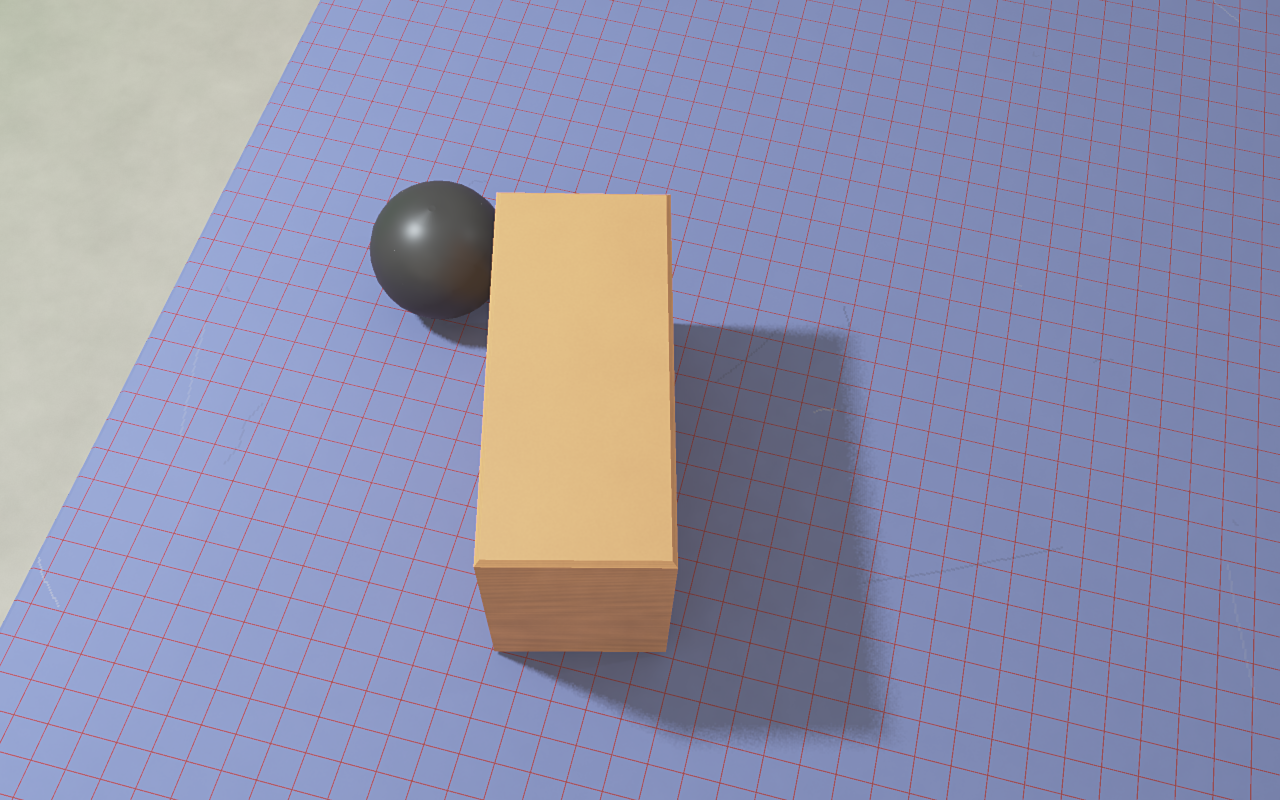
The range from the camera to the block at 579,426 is 325 mm.
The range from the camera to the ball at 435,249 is 386 mm.
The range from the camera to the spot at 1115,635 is 376 mm.
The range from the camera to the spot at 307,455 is 396 mm.
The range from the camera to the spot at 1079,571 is 385 mm.
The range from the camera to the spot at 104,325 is 1163 mm.
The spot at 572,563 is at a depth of 308 mm.
